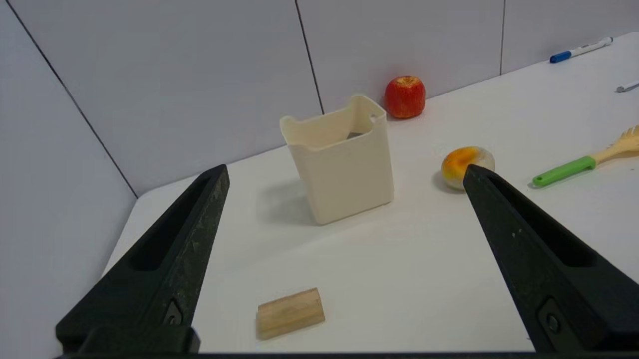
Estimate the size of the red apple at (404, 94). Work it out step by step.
Actual span: about 8.1 cm
Opposite edges: (404, 76), (404, 118)
Span in pixels = 118 - 76 = 42 px
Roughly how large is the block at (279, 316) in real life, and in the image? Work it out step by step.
Actual span: about 6.5 cm
Opposite edges: (256, 323), (321, 304)
Span in pixels = sqrt((321 - 256)^2 + (323 - 304)^2) = 68 px
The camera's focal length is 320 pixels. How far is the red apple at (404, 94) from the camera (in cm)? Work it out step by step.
Distance = focal length * actual span / span in pixels = 320 * 8.1 / 42 = 61.7 cm
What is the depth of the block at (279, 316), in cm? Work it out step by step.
Distance = focal length * actual span / span in pixels = 320 * 6.5 / 68 = 30.6 cm
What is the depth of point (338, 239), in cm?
39.6
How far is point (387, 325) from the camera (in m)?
0.289
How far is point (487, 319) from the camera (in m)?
0.271
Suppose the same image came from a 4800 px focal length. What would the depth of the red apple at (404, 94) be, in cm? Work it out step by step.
Distance = focal length * actual span / span in pixels = 4800 * 8.1 / 42 = 925.7 cm
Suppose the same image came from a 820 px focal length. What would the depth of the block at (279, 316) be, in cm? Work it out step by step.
Distance = focal length * actual span / span in pixels = 820 * 6.5 / 68 = 78.4 cm
